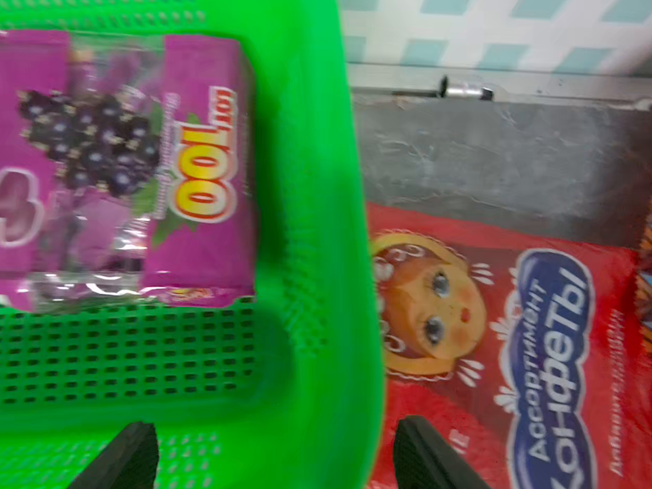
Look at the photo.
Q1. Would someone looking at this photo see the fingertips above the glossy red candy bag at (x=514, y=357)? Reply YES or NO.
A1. NO

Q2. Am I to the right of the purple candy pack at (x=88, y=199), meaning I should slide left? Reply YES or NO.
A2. YES

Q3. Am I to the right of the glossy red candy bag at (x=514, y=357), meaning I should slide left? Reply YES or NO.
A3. NO

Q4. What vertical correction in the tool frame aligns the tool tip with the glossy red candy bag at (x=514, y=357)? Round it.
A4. 3 cm down

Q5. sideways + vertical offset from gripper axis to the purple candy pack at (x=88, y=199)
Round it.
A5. 9 cm left, 3 cm up

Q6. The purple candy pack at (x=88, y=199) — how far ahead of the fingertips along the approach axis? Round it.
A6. 10 cm

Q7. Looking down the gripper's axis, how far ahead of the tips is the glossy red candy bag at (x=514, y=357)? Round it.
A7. 7 cm

